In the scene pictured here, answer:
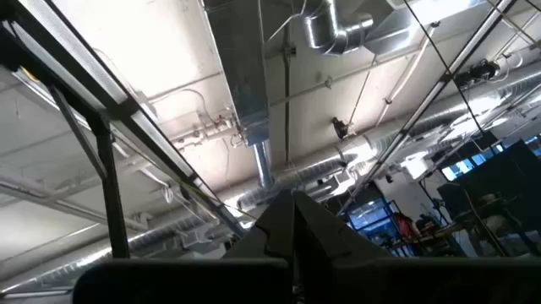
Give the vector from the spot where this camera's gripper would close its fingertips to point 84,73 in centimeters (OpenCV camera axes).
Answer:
(-58.4, -26.9, 73.4)

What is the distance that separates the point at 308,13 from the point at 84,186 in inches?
84.13

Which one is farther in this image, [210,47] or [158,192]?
[158,192]

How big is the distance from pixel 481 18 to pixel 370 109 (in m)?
1.177

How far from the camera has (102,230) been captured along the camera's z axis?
3.010 m

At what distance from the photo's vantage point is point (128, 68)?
1.512m

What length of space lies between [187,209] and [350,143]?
2094mm

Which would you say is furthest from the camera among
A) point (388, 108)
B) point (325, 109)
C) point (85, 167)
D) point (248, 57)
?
point (388, 108)

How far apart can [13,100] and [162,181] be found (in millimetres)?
1406

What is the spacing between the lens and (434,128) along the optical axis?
11.269 ft

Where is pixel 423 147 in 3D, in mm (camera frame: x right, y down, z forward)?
(2137, -85, 3747)

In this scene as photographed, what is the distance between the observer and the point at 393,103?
3.027 metres

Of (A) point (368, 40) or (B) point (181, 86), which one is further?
(B) point (181, 86)

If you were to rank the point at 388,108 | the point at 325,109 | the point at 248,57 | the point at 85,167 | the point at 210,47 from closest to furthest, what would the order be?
the point at 248,57, the point at 210,47, the point at 85,167, the point at 325,109, the point at 388,108

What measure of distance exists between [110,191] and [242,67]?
0.977 meters

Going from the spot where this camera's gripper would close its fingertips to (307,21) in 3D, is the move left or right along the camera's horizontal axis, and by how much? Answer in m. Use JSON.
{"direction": "right", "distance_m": 0.188}

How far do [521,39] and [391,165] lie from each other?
1.942m

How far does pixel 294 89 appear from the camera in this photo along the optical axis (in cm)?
224.8

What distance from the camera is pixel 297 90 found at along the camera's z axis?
7.455 ft

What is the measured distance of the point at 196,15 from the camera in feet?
4.653

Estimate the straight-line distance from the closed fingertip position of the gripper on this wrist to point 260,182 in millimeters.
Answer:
3037

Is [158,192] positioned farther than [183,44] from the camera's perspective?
Yes

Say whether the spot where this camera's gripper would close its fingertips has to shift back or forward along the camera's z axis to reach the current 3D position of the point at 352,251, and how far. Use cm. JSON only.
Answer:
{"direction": "back", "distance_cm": 4.8}

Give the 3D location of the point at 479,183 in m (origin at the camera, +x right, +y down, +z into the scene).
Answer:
(2.297, 0.328, 2.948)

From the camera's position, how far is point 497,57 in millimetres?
2821

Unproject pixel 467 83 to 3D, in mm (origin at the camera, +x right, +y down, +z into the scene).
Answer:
(2159, -763, 2936)

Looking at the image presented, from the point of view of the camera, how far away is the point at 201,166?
2.616 meters
